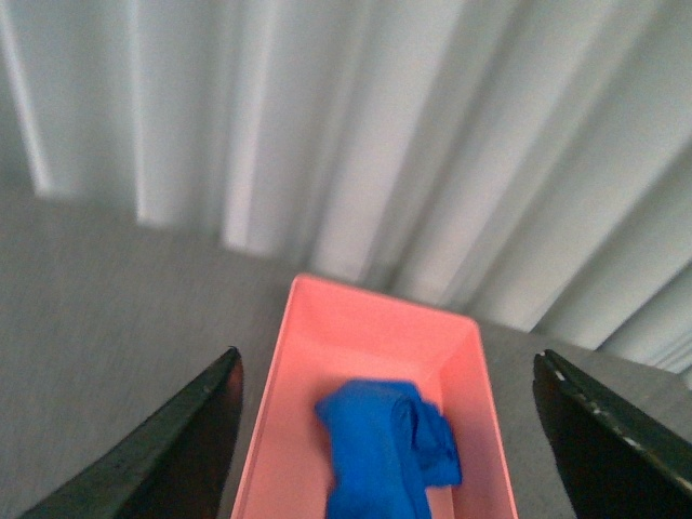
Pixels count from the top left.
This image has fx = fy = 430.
[request] Range to the spot at pixel (276, 175)?
[reply] 24.8 in
[request] Estimate the camera's range to the spot at pixel (258, 233).
[reply] 27.6 in
[request] Does this frame include the bin?
[reply] yes
[request] Which is nearest the camera out of the bright blue towel and the spot at pixel (398, 220)? Answer none if you can't see it.
[reply] the bright blue towel
